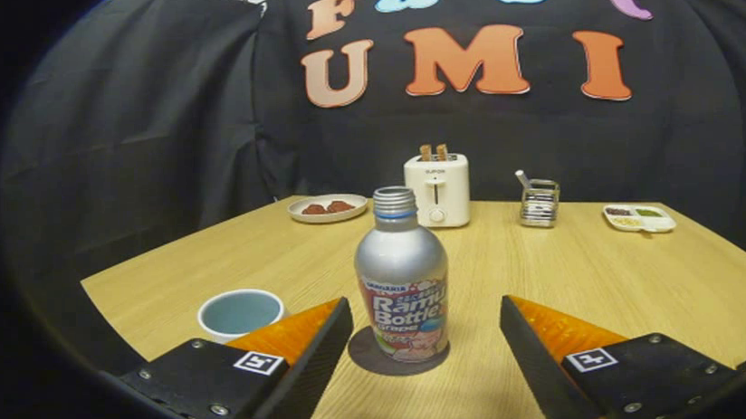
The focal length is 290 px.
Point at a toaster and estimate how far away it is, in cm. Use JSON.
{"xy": [437, 189], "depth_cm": 65.9}
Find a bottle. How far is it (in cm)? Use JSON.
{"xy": [401, 275], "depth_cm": 19.8}
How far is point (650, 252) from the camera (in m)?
0.40
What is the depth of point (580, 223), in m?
0.60
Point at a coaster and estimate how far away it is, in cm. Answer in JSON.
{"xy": [372, 359], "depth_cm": 24.7}
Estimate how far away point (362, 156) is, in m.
0.97
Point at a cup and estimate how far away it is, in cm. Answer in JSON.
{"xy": [240, 314], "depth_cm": 20.9}
